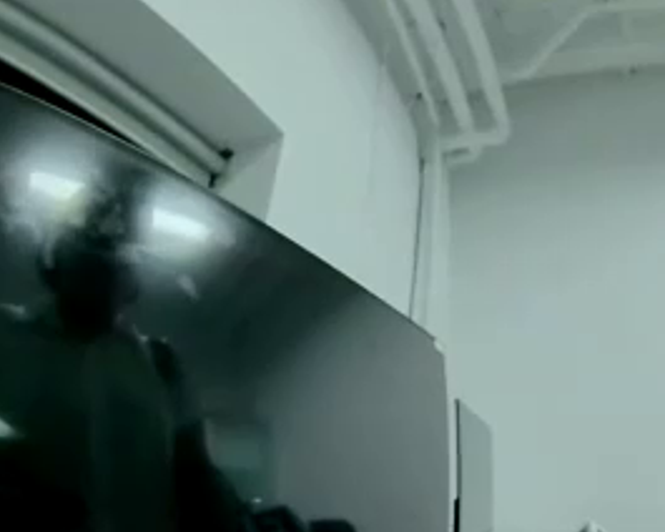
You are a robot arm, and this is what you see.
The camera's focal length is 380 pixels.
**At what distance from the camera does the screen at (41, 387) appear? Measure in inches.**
4.3 in

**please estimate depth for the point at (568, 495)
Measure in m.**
1.398 m

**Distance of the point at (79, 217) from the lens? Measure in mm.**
160 mm

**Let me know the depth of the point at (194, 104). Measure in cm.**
86.9 cm

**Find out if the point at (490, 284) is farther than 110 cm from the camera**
yes

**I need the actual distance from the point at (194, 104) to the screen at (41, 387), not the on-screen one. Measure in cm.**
90.1 cm

